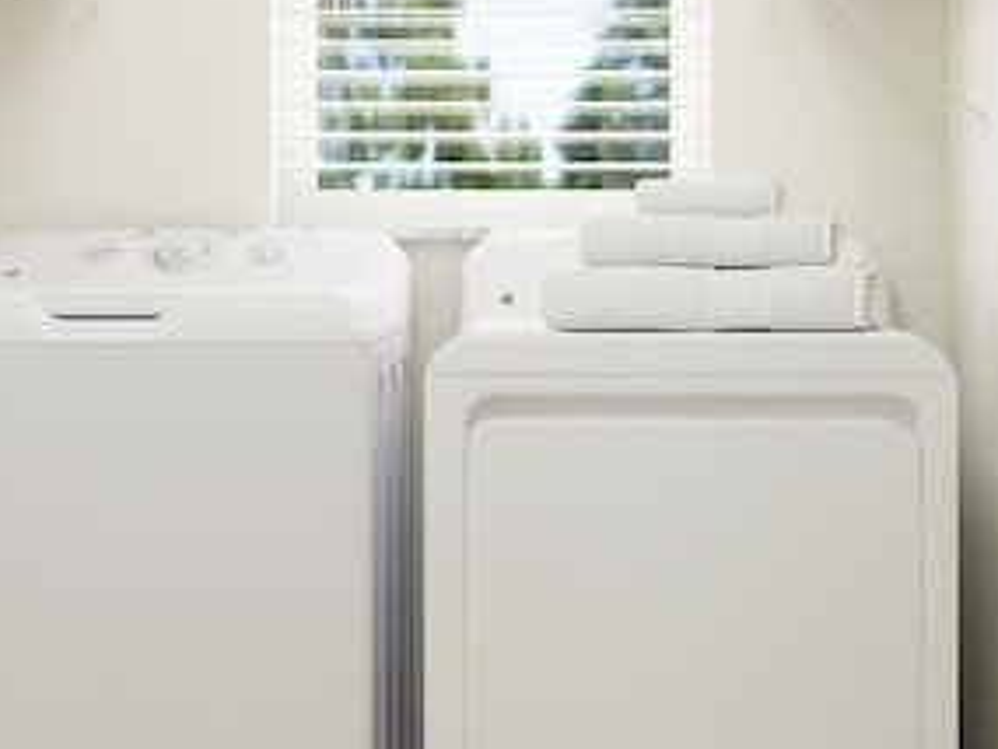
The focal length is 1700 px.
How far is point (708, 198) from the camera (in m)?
2.396
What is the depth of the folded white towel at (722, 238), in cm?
224.8
